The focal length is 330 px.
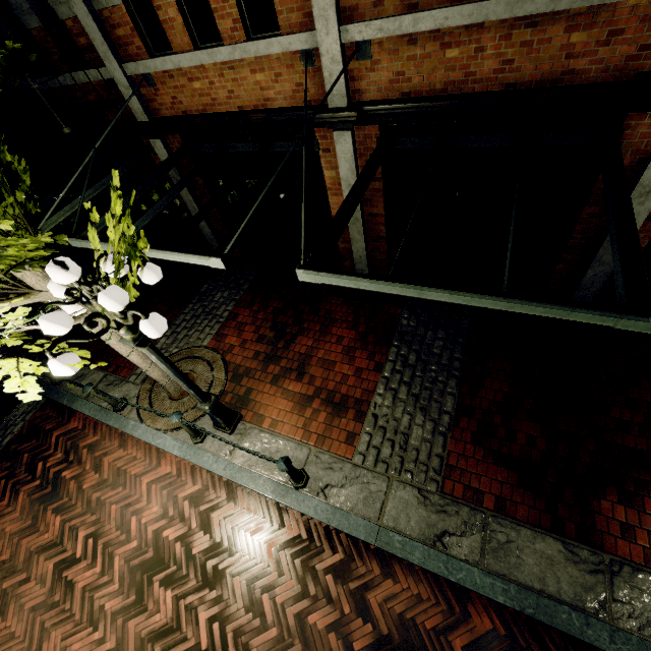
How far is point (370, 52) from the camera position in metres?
4.16

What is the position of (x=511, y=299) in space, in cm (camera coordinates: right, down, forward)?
(152, -21, 267)

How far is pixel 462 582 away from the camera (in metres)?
3.83

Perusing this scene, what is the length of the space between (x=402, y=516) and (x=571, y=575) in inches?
74.8

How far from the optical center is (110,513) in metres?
5.29

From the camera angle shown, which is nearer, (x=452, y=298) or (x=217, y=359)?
(x=452, y=298)

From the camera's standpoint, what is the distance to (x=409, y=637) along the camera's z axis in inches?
147

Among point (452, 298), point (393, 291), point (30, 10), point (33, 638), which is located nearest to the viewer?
point (452, 298)

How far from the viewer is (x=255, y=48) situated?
4.56 m

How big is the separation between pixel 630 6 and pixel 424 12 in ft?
6.36

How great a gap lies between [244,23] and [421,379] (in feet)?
19.3

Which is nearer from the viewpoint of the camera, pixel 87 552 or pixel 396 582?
pixel 396 582

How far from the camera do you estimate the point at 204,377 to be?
6406 millimetres

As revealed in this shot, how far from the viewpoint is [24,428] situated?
6695 mm

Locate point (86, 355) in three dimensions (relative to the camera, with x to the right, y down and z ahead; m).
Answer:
(-2.42, 0.30, 3.30)

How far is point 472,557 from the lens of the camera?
3.95m

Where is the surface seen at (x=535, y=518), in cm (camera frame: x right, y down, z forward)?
(264, 242, 409)

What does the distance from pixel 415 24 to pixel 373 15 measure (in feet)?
1.76

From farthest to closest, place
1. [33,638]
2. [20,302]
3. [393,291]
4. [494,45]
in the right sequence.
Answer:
[33,638], [20,302], [494,45], [393,291]

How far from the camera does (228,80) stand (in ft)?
16.9

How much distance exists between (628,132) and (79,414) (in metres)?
9.92

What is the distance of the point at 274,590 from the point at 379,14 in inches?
286

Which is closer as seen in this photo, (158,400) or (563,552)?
(563,552)
